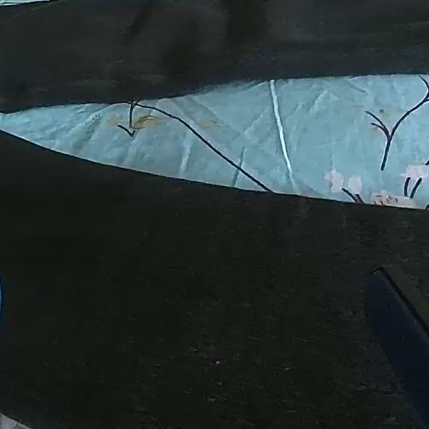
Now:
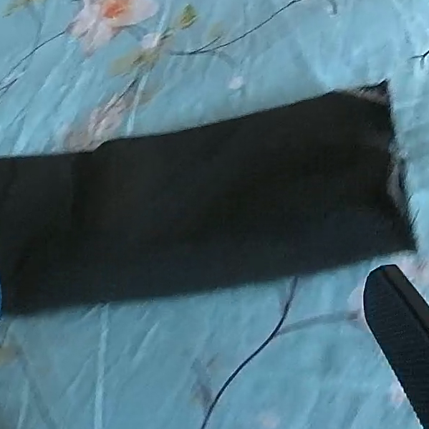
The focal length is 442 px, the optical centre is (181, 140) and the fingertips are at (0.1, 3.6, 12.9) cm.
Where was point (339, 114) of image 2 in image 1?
out of view
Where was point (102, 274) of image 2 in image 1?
[266, 62]
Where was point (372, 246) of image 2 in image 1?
out of view
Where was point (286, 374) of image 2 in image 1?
out of view
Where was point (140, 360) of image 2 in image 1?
[316, 111]
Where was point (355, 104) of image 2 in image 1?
out of view
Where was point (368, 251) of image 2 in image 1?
out of view
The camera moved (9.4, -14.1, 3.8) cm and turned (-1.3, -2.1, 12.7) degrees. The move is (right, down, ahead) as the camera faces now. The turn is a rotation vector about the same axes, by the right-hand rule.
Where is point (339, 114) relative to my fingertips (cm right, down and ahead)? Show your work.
Match in image 1: out of view, so can't triangulate
Estimated depth: about 22.0 cm
Right of the camera: about 8.2 cm
Down from the camera: about -1.3 cm
Offset = (right, down, depth) - fingertips = (8.2, -1.3, 22.0) - (0.1, 3.6, 12.9) = (8.1, -4.9, 9.1) cm
If I closed now, would that point be between the fingertips? no
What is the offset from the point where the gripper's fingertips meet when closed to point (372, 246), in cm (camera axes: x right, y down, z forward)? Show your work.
Match in image 1: out of view, so can't triangulate
Estimated depth: about 17.0 cm
Right of the camera: about 8.0 cm
Down from the camera: about 4.5 cm
Offset = (right, down, depth) - fingertips = (8.0, 4.5, 17.0) - (0.1, 3.6, 12.9) = (7.9, 0.9, 4.1) cm
If I closed now, would that point be between the fingertips? no
